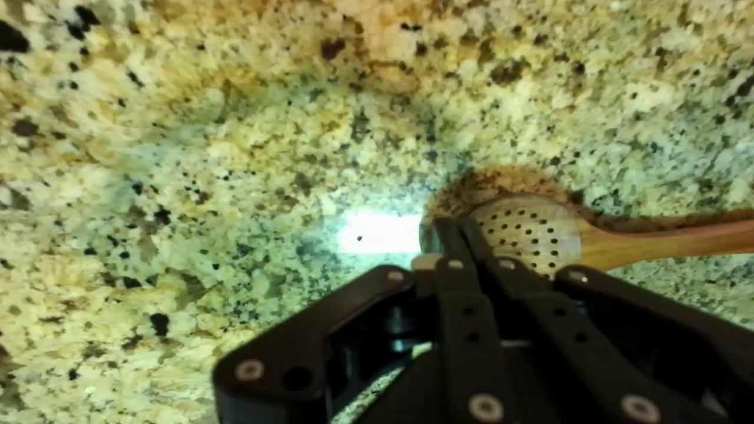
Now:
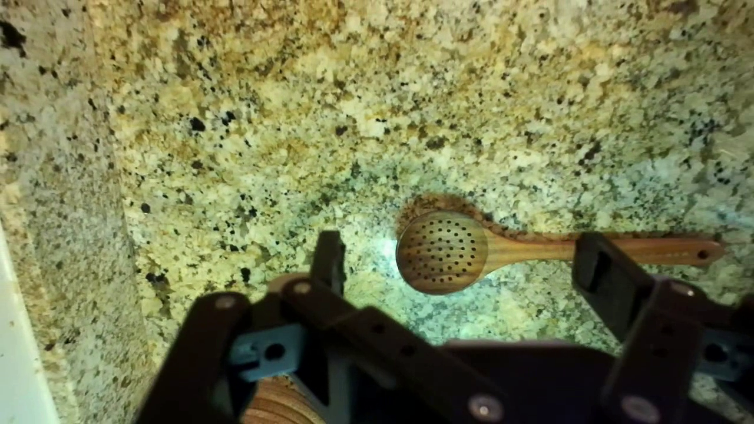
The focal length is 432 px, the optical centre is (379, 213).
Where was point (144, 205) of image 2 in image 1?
out of view
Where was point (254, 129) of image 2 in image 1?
[146, 48]
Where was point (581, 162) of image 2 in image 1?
[729, 101]
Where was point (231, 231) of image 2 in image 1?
[122, 253]
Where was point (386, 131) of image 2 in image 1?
[420, 49]
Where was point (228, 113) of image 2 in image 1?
[81, 10]
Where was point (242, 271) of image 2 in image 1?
[154, 319]
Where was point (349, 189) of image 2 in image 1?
[347, 164]
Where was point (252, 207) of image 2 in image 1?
[160, 207]
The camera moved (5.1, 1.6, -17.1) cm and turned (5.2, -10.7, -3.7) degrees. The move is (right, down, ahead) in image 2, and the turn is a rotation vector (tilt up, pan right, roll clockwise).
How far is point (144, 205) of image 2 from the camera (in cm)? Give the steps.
In image 1: out of view, so can't triangulate
Depth ≈ 39.7 cm
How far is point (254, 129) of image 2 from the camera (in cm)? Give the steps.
In image 1: (146, 48)
Lens distortion: small
Corrected for the turn = (146, 48) rotated by (-5.2, 10.7, 3.7) degrees = (255, 91)
Shift in y = 91 − 129 = -38 px
Pixels from centre = 91 − 213 = -122 px
Depth = (focal length × move down − pixels from centre × move ahead) ÷ shift = (432 × 1.6 − (-122) × (-17.1)) ÷ (-38) = (691.2 − 2086.2) ÷ (-38) = -1395 ÷ (-38) = 36.7 cm
